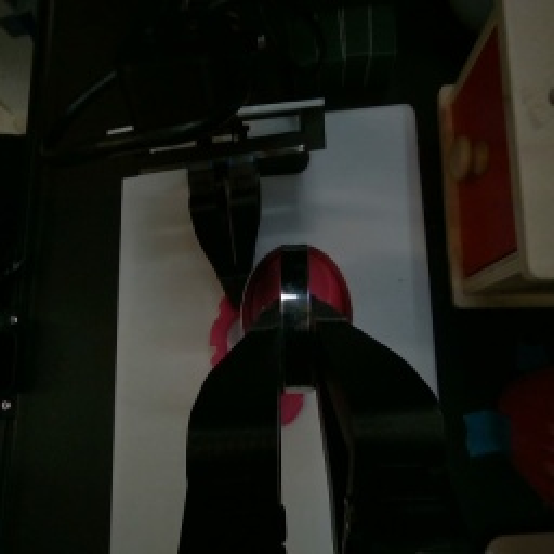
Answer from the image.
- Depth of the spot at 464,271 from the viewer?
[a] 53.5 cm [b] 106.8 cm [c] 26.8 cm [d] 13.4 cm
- c
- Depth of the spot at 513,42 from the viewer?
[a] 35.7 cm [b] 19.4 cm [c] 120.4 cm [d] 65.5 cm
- b
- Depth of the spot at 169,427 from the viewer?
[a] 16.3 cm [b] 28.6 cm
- b
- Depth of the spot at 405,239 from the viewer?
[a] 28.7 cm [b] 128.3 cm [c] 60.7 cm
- a
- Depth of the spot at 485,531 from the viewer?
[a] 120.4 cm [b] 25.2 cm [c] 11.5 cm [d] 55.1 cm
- b
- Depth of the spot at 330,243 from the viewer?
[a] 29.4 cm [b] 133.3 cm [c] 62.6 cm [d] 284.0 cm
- a
